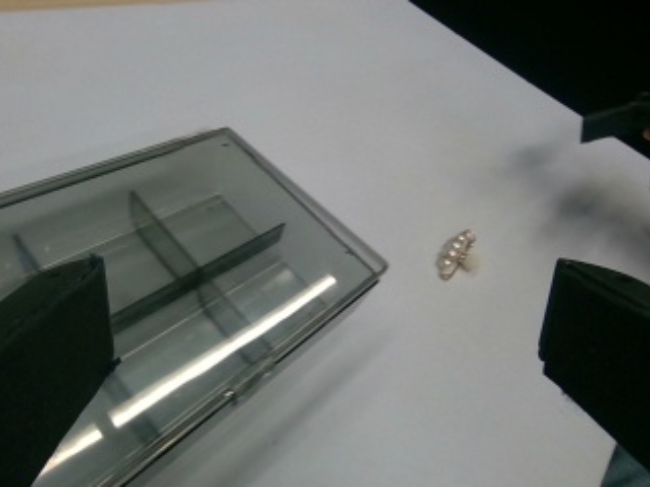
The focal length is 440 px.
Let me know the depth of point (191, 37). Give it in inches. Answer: 15.6
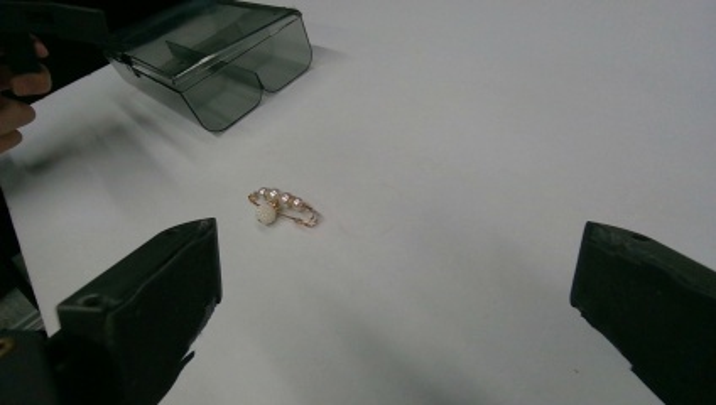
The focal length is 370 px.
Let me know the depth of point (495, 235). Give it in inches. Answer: 7.0
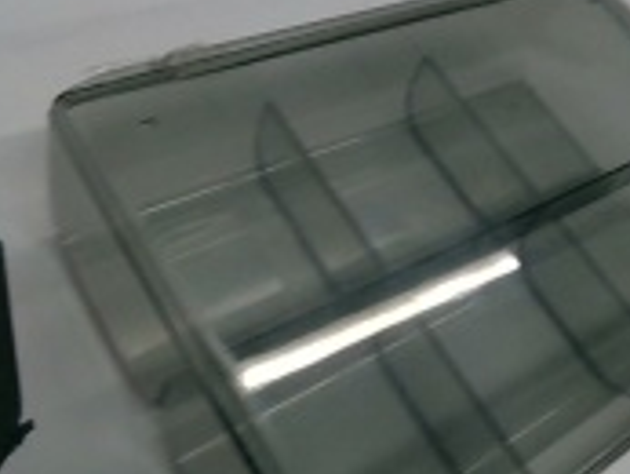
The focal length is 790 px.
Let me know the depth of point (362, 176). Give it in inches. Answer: 10.0
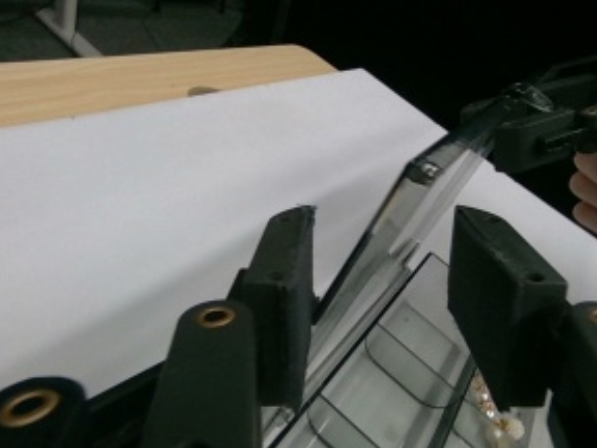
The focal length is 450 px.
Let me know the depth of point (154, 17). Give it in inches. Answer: 76.5
